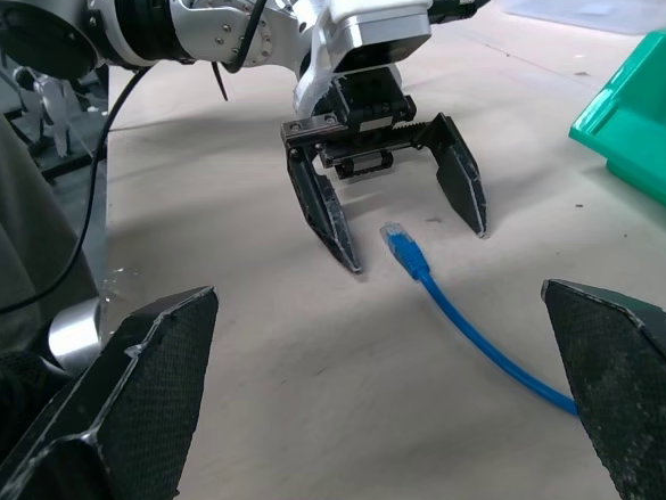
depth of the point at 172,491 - 7.5 cm
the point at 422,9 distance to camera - 18.5 cm
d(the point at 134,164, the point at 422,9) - 26.0 cm
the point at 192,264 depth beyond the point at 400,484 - 10.5 cm
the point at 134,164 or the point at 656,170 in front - the point at 656,170
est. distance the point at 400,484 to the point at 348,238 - 11.7 cm
